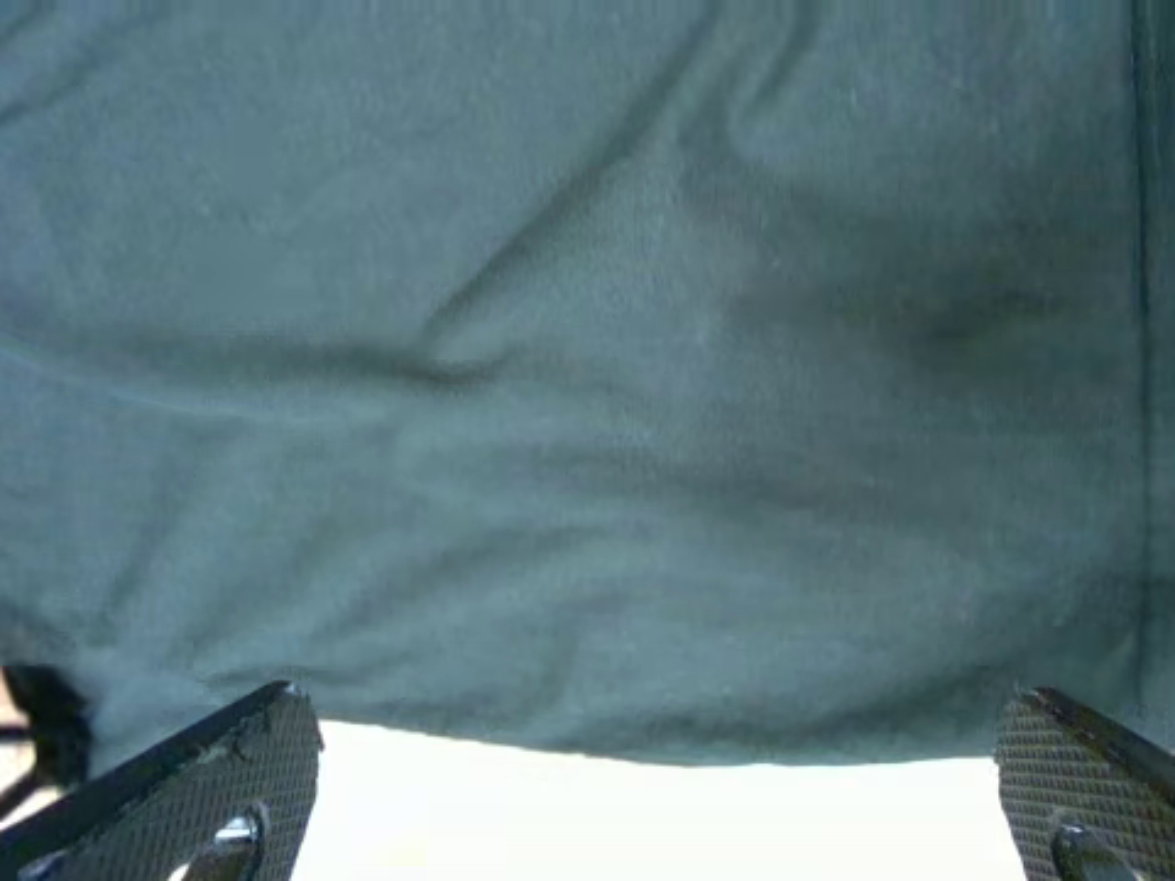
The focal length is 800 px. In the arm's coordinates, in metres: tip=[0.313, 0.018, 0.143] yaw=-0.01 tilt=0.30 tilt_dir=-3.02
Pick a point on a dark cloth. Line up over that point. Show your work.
Dark cloth: at (569, 375)
Spot straight below the gripper: (815, 329)
Gap right in the picture ≈ -0.077 m
Gap up in the picture ≈ -0.024 m
Picture right, in the arm's axes = (cos(yaw), sin(yaw)) = (cos(-0.01), sin(-0.01)) = (1.000, -0.010)
Picture up, in the arm's axes = (-sin(yaw), cos(yaw)) = (0.010, 1.000)
Move = gap right × picture right + gap up × picture up = -0.077 × (1.000, -0.010) + (-0.024) × (0.010, 1.000) = (-0.077, -0.023) m
Target = tip + move = (0.313, 0.018) + (-0.077, -0.023) = (0.236, -0.005) m
Distance to move = √((-0.077)² + (-0.023)²) = 0.080 m
Lined up before moving (within 0.02 m)? 0.080 ≥ 0.02, so no
